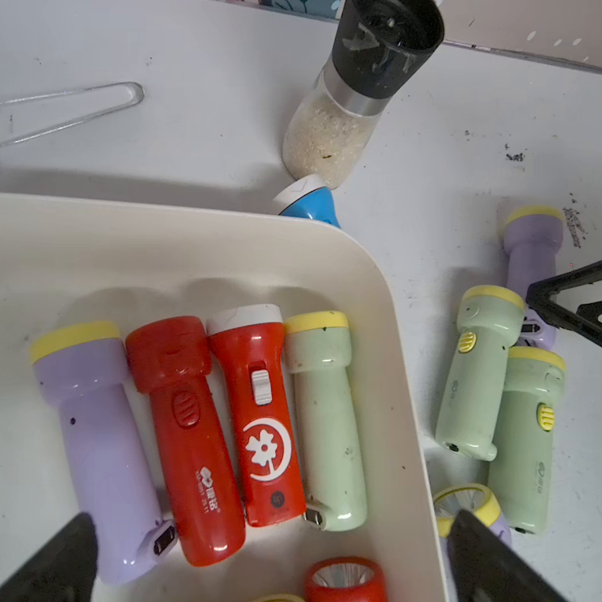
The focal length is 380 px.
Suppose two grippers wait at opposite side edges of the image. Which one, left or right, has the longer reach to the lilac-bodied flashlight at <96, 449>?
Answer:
right
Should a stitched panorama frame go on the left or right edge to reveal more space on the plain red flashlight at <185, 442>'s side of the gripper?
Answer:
left
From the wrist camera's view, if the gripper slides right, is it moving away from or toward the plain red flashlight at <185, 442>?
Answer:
away from
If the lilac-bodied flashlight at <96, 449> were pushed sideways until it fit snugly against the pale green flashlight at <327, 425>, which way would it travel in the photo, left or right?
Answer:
right
